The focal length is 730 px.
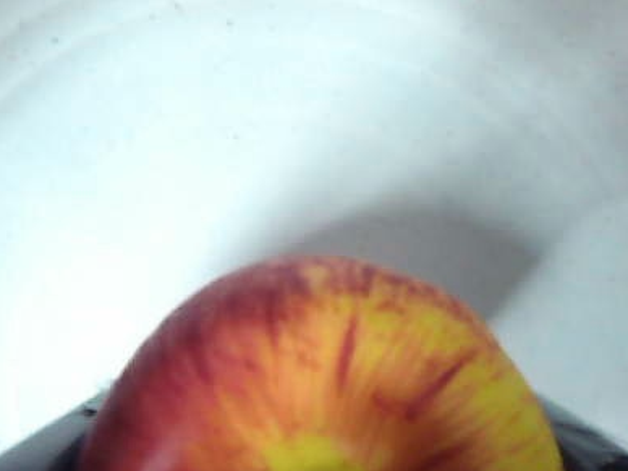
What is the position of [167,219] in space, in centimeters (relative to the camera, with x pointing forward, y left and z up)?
(14.6, 2.9, 0.3)

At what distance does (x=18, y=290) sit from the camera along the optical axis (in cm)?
14.7

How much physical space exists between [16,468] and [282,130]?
0.253ft

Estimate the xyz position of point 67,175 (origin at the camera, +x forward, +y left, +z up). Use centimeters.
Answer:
(14.5, 4.9, 1.2)

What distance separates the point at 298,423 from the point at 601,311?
0.270 feet

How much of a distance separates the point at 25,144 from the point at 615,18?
0.357 feet

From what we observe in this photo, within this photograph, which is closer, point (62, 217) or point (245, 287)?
point (245, 287)

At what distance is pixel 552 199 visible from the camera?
138 millimetres

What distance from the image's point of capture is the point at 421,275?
0.483 ft

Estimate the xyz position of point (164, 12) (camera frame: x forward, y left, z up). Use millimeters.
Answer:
(138, 28, 42)

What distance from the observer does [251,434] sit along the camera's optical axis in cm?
8.2

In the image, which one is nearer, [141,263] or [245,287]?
[245,287]

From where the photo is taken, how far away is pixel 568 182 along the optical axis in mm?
136

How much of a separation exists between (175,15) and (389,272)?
0.240 ft

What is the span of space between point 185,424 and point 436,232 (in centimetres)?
8.1

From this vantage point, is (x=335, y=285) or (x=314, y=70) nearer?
(x=335, y=285)

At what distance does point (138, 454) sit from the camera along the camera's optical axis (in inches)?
3.30

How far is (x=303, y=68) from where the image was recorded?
141mm

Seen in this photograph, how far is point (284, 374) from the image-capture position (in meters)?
0.08

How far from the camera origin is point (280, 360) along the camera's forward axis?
8.3 centimetres
